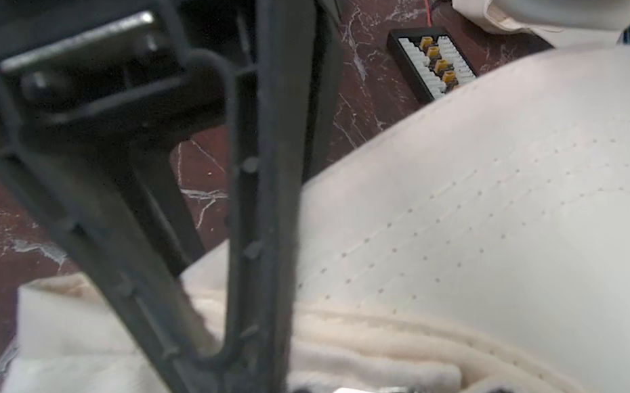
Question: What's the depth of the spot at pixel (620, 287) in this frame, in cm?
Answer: 9.2 cm

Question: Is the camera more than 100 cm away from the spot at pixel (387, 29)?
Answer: no

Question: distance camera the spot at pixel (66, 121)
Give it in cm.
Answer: 9.2 cm

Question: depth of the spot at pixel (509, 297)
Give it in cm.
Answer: 9.0 cm

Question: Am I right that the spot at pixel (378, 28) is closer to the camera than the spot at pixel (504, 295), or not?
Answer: no

